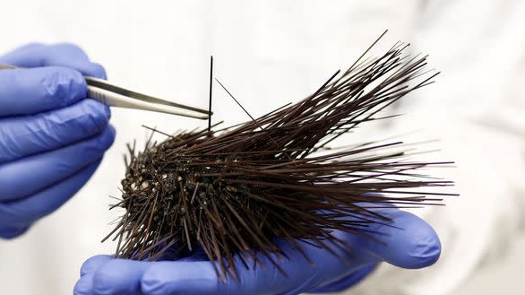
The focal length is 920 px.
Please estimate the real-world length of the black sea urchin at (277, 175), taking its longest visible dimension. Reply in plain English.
16.5 cm end to end.
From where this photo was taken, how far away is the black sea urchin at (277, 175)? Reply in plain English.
About 40.0 cm.
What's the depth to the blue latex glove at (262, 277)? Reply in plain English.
Estimated at 41.8 cm.
